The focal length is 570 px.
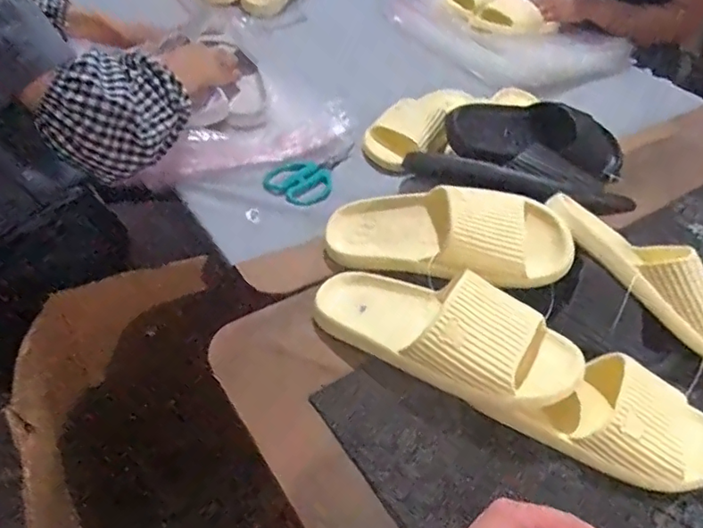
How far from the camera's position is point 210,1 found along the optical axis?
3.586ft

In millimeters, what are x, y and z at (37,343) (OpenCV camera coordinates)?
(-319, 81, 577)

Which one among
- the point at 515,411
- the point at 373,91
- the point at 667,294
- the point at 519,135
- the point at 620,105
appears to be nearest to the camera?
the point at 515,411

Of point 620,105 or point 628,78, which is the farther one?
point 628,78

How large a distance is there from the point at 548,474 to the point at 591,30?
0.987 m

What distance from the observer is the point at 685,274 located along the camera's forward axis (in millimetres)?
570

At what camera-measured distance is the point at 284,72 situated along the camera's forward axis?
1.212 metres

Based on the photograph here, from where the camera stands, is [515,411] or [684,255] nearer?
[515,411]

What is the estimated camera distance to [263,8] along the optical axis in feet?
3.639

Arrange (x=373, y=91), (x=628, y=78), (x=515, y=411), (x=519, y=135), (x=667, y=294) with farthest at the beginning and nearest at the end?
(x=373, y=91)
(x=628, y=78)
(x=519, y=135)
(x=667, y=294)
(x=515, y=411)

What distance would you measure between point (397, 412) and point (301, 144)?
1.341 ft

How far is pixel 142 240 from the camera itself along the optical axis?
2.969 feet

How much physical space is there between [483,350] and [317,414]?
161mm

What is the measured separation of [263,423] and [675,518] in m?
0.360

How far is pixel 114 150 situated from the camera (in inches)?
21.89

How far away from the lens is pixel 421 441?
0.507 m

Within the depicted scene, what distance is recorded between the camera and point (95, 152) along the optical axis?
55.1 cm

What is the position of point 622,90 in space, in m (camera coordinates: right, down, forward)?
(0.498, -0.319, 1.047)

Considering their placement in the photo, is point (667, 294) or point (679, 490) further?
point (667, 294)

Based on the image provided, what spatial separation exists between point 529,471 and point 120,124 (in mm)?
496

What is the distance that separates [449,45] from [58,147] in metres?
0.807

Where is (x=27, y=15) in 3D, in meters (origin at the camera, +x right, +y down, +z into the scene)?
(-0.324, -0.248, 0.568)

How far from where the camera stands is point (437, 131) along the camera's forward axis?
32.09 inches
